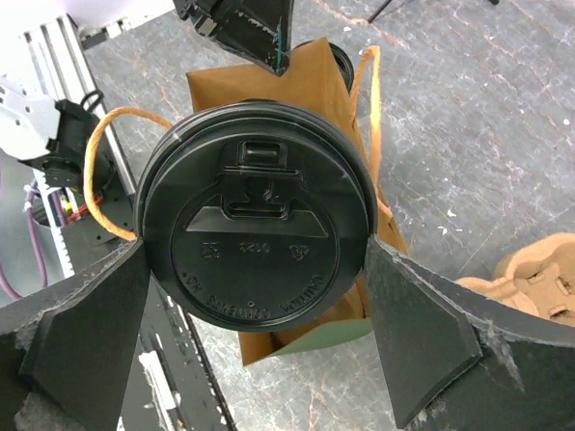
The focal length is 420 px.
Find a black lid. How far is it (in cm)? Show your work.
Pixel: (255, 214)
Endpoints: (136, 215), (375, 215)
Size in the image = 375 - 136 = 239 px
Physical size ≈ 8.3 cm
Distance = focal length × physical size / size in the image = 420 × 8.3 / 239 = 14.6 cm
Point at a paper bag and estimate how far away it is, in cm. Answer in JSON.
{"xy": [309, 86], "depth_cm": 35.8}
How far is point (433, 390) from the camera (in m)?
0.09
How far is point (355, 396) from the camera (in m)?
0.47
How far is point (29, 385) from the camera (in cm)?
7.1
